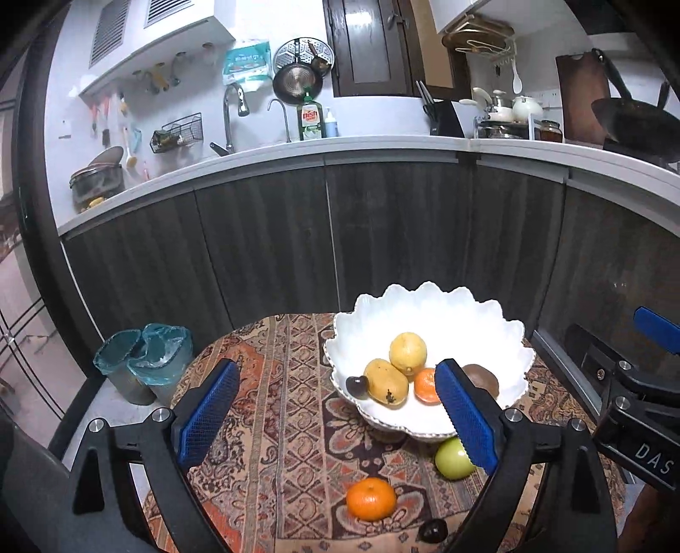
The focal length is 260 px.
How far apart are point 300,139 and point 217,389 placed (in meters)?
1.163

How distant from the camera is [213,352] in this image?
42.2cm

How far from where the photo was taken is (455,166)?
0.661m

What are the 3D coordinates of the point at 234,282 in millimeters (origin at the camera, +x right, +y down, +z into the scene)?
(-338, -22, 817)

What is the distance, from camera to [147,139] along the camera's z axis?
0.979 m

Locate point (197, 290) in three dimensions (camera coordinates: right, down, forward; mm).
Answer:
(-491, 5, 826)

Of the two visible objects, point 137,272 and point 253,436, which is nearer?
point 253,436

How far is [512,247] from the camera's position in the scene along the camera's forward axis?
1.750 ft

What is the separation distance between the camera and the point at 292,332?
0.463 meters

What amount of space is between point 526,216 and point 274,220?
0.666 metres

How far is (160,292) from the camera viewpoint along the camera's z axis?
32.36 inches

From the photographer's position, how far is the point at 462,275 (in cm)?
83.5

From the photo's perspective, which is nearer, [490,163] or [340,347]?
[340,347]

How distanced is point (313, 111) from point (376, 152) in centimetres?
53.1

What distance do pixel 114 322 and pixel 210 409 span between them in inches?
50.77

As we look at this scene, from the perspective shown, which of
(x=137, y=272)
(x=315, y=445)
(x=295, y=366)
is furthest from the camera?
(x=137, y=272)

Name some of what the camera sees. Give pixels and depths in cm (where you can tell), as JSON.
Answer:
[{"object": "green apple", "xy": [453, 460], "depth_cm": 19.9}, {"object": "dark plum", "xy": [432, 531]}, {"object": "patterned cloth", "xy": [289, 426], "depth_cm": 29.5}, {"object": "white bowl", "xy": [429, 311], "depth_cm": 42.6}, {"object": "orange", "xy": [371, 499], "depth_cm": 17.8}]

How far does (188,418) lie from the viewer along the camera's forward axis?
66 millimetres
